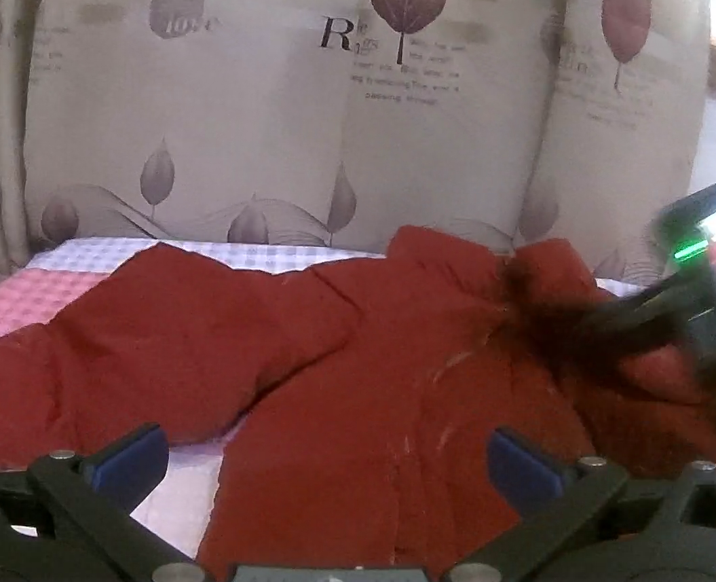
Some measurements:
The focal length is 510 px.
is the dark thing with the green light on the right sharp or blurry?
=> blurry, looks like motion blur
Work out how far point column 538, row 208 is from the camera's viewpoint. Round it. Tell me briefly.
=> Close to 63 cm.
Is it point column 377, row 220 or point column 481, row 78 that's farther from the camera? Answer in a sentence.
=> Point column 377, row 220 is the more distant one.
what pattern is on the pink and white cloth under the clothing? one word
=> checkered
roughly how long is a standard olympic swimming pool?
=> an olympic swimming pool is 50 metres long.
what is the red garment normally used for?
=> it's worn on the upper body to keep warm.
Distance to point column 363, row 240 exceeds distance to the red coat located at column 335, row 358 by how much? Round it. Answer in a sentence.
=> It's 28 cm farther away.
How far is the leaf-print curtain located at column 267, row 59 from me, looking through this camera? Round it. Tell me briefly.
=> Around 57 cm.
